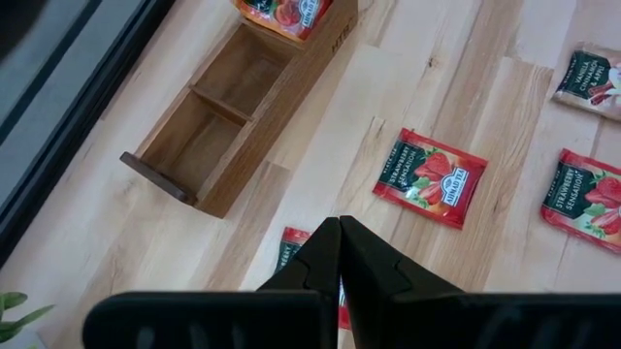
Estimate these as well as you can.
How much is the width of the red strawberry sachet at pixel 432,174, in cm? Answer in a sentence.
The red strawberry sachet at pixel 432,174 has a width of 7.4 cm.
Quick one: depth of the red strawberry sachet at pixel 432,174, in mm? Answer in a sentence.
The red strawberry sachet at pixel 432,174 appears at a camera distance of 264 mm.
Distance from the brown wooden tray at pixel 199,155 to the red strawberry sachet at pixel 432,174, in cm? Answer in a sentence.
The distance separating the red strawberry sachet at pixel 432,174 and the brown wooden tray at pixel 199,155 is roughly 21.2 cm.
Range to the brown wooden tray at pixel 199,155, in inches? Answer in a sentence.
The brown wooden tray at pixel 199,155 has a depth from the camera of 11.8 in.
